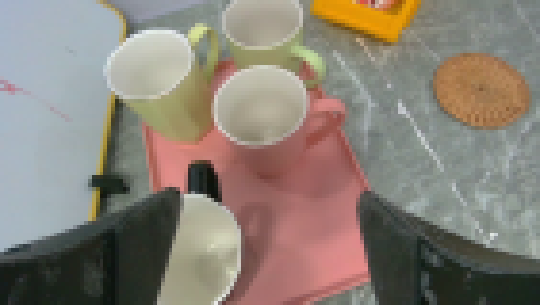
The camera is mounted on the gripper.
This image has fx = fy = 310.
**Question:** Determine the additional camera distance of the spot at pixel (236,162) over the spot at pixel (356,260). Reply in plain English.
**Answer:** About 0.058 metres.

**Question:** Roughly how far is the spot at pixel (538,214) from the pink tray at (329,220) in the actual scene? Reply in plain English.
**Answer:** Just about 0.211 metres.

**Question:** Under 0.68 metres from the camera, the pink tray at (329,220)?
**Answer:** yes

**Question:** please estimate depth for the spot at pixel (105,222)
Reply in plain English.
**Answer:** That's 0.101 metres.

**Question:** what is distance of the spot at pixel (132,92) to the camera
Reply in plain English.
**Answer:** It's about 0.309 metres away.

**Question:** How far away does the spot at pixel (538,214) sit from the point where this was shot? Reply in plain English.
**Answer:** About 0.300 metres.

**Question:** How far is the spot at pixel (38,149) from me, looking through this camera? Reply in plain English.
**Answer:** That's 0.311 metres.

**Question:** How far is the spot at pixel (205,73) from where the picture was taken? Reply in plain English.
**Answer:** Somewhere near 0.357 metres.

